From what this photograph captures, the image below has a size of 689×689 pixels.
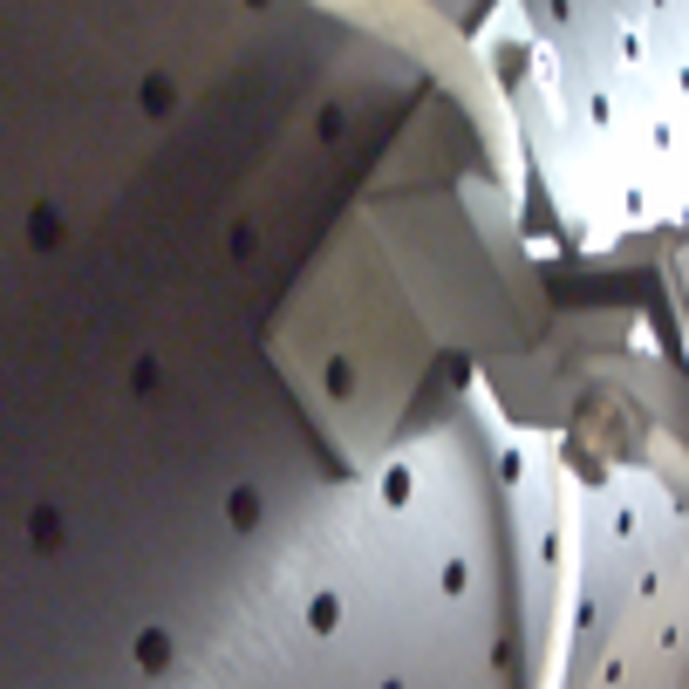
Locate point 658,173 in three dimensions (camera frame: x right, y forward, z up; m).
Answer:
(0.098, 0.208, 0.040)

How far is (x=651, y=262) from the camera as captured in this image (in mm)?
111

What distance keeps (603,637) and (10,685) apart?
0.163 m

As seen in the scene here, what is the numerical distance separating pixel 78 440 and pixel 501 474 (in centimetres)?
10.0

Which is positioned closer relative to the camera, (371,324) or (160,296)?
(160,296)

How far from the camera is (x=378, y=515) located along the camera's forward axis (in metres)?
0.146

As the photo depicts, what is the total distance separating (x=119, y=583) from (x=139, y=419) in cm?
2.1

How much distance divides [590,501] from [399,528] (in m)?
0.070

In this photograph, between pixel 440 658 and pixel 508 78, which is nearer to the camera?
pixel 508 78

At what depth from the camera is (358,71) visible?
0.457ft

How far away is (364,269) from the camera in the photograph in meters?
0.137

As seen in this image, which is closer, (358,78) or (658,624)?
(358,78)

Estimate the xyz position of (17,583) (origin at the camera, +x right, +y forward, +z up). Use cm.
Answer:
(-5.2, 10.4, -2.9)

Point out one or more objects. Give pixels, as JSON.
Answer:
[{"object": "cable", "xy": [460, 71]}]

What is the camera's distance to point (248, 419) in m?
0.128

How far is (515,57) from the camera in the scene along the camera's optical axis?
0.162m

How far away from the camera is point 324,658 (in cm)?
13.9

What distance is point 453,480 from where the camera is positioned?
0.158m
